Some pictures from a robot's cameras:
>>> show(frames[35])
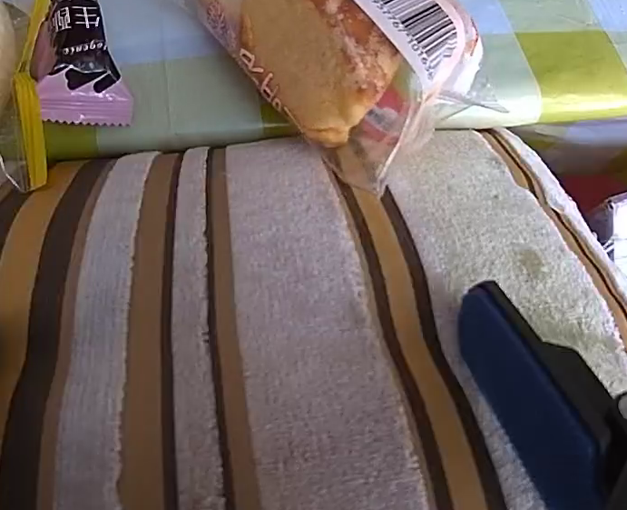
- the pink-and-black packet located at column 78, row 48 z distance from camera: 15.6 cm
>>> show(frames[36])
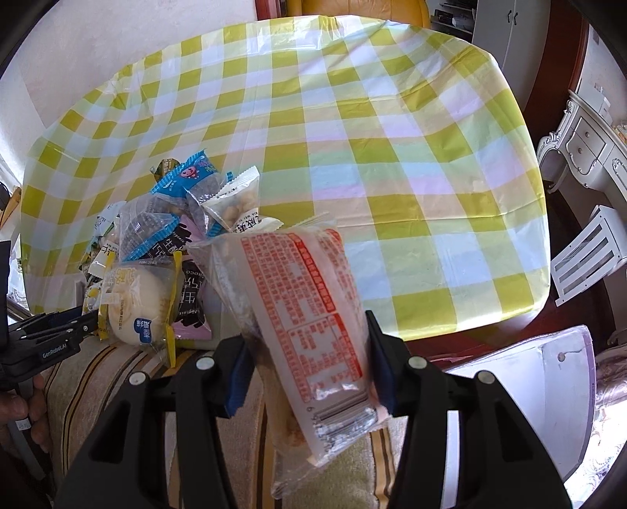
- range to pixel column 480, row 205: 23.2 cm
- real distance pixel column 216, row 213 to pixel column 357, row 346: 17.3 cm
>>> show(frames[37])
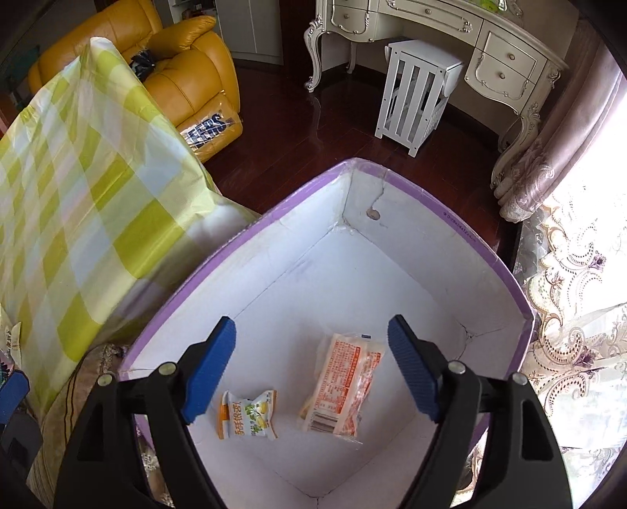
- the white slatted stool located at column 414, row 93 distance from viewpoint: 71.5 cm
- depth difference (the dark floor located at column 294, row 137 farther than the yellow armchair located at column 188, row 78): 40.8 cm
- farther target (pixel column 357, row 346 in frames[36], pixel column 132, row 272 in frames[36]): pixel column 132, row 272 in frames[36]
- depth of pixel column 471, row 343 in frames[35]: 11.0 cm
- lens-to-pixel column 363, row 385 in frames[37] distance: 19.3 cm
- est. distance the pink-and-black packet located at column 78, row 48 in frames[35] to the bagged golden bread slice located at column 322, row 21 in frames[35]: 7.9 cm
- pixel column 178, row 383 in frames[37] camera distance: 6.3 cm
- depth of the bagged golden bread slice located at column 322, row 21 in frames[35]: 14.0 cm
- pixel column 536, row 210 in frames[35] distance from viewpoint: 15.8 cm
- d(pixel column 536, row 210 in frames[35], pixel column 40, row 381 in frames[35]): 13.8 cm
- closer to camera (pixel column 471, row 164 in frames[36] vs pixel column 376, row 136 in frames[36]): pixel column 471, row 164 in frames[36]
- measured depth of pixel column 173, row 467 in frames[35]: 9.0 cm
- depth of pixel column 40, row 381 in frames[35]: 9.8 cm
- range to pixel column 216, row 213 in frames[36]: 20.4 cm
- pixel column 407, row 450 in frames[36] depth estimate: 4.2 cm
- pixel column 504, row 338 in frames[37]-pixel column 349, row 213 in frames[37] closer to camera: pixel column 504, row 338 in frames[37]
